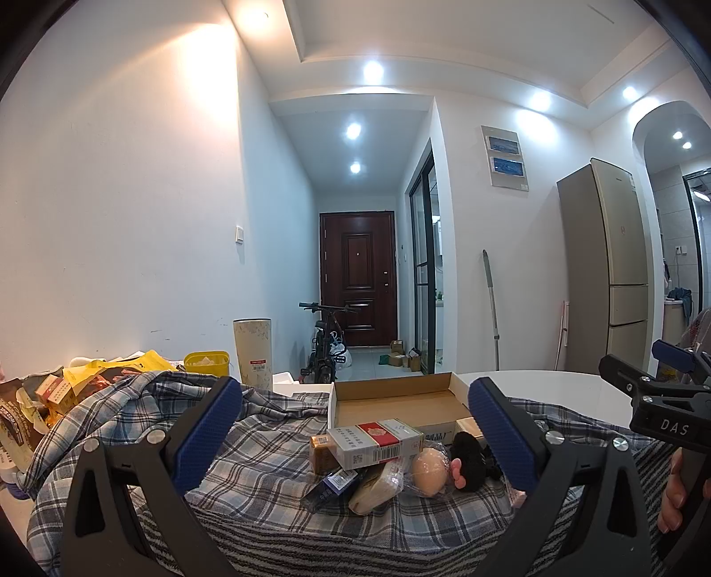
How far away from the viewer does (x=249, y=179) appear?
1.460 m

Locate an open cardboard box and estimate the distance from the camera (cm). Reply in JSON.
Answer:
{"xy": [401, 400], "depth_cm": 48.6}

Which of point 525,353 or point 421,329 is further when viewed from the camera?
point 421,329

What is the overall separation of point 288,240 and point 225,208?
126.2cm

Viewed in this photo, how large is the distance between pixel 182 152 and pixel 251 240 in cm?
80.4

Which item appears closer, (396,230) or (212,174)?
(212,174)

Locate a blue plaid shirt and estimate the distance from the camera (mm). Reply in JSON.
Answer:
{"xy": [266, 444], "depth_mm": 334}

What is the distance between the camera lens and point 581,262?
1.406 meters

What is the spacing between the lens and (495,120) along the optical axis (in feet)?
5.080

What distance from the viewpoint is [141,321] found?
64.7cm

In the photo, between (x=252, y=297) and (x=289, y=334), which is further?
(x=289, y=334)

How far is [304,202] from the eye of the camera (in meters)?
3.133

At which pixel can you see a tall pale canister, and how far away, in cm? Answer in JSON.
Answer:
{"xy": [253, 350], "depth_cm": 51.2}

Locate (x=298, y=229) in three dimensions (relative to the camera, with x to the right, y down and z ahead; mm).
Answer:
(-618, -762, 2867)

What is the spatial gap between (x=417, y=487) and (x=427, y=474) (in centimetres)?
1.8

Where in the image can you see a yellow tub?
[207, 361]

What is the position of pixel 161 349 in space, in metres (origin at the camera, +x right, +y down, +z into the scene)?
(-0.648, 0.169, 0.737)

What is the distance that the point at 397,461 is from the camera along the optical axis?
9.02 inches

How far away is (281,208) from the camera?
7.229 ft

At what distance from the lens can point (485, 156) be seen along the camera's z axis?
1.565 m

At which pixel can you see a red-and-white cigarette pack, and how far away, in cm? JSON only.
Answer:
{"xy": [378, 444], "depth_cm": 22.8}

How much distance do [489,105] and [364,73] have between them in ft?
3.261
